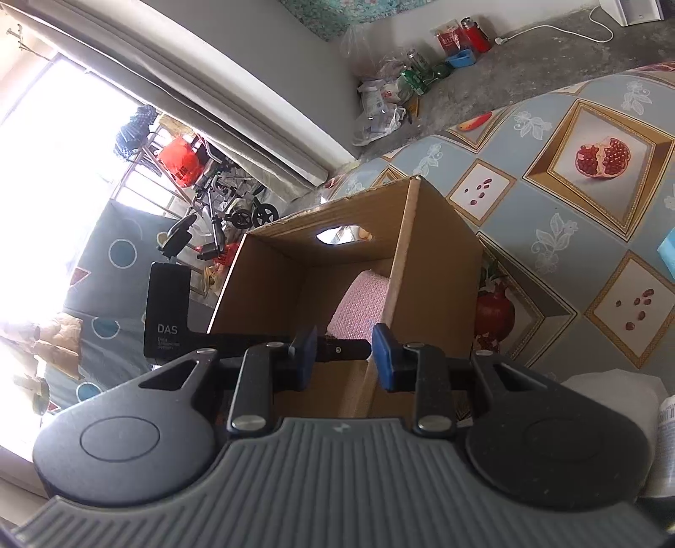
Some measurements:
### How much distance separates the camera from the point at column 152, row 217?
2076 millimeters

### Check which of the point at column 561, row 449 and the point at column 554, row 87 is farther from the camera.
the point at column 554, row 87

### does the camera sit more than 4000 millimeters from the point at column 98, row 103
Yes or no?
no

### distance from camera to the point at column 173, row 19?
900 millimeters

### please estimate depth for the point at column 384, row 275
365 millimeters

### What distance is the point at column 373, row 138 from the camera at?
1493 millimeters

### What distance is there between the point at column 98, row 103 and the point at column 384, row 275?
2798 millimeters

